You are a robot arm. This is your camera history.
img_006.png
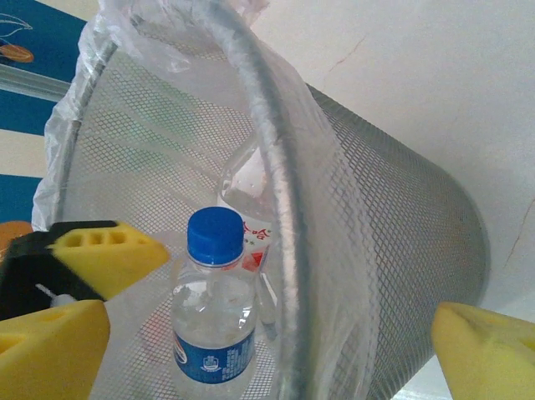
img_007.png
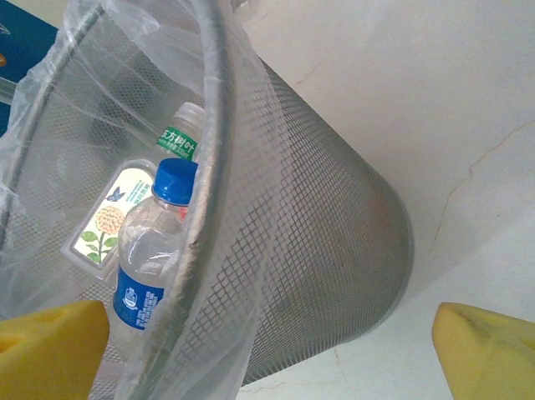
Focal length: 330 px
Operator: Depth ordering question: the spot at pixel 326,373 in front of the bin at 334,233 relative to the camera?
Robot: No.
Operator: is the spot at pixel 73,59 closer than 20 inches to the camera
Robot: Yes.
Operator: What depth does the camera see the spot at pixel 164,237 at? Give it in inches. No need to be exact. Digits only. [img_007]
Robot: 8
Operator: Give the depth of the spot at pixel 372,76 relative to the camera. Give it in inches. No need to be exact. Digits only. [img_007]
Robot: 15
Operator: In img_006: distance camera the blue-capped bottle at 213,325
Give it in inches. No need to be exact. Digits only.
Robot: 7
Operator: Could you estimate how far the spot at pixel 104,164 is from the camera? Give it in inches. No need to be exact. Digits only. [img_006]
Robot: 10
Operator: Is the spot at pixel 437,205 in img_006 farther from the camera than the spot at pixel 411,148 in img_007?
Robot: No.
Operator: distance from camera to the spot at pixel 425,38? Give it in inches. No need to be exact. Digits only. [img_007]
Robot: 14
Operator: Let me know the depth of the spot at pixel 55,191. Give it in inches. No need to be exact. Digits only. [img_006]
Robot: 9
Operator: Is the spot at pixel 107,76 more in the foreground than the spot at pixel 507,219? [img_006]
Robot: Yes.
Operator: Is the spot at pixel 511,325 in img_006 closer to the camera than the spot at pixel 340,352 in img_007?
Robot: Yes.
